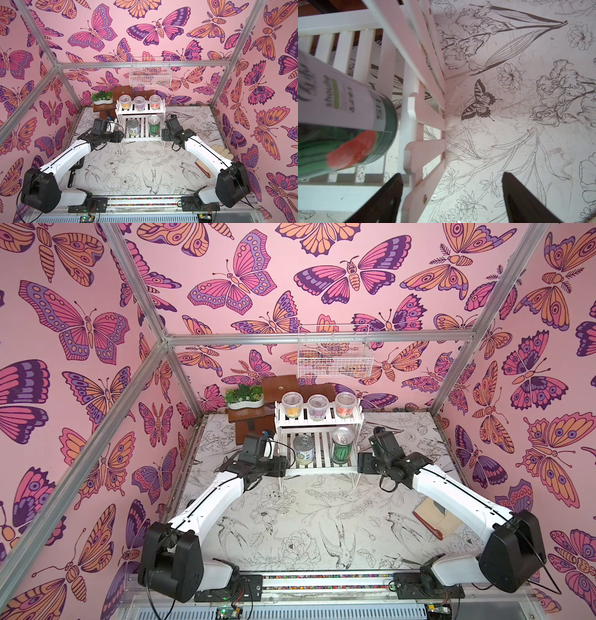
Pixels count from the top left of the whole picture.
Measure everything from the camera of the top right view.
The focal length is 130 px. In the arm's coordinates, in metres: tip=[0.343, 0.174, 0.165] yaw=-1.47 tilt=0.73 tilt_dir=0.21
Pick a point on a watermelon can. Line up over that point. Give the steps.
Watermelon can: at (335, 139)
Spot straight below the gripper: (461, 159)
Error right in the picture ≈ -0.064 m
Error up in the picture ≈ 0.028 m
Picture right, in the arm's axes = (cos(yaw), sin(yaw)) = (cos(-1.47), sin(-1.47)) = (0.101, -0.995)
Picture up, in the arm's axes = (-sin(yaw), cos(yaw)) = (0.995, 0.101)
Move = error right * picture right + error up * picture up = -0.064 * (0.101, -0.995) + 0.028 * (0.995, 0.101) = (0.021, 0.067) m
New position = tip + move = (0.343, 0.174) + (0.021, 0.067) = (0.364, 0.241) m
Distance to move = sqrt(0.021^2 + 0.067^2) = 0.070 m
Lined up to begin with (within 0.02 m)? 0.070 >= 0.02, so no
